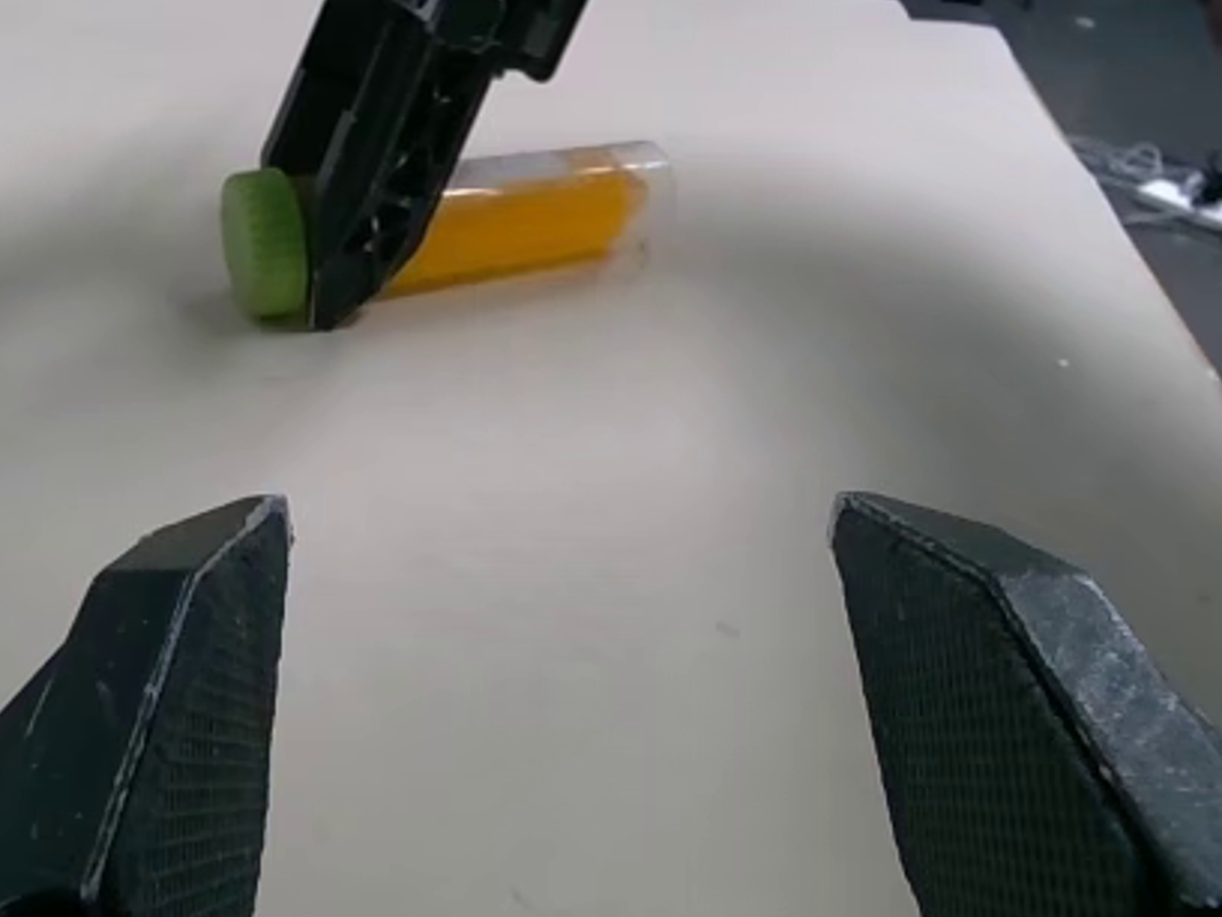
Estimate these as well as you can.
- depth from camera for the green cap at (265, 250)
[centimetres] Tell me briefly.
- Relative to the camera, the green cap at (265, 250) sits at a depth of 26.0 centimetres.
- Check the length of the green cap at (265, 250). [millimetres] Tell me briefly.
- The length of the green cap at (265, 250) is about 35 millimetres.
